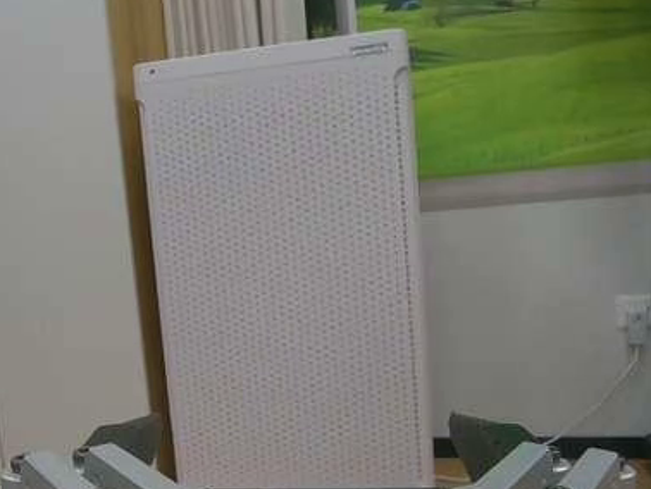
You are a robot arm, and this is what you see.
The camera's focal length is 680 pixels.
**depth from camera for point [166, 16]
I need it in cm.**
172.6 centimeters

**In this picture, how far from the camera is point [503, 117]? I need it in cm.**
178.6 centimeters

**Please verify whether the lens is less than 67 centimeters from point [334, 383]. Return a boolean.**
false

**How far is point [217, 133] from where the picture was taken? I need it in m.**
1.365 meters

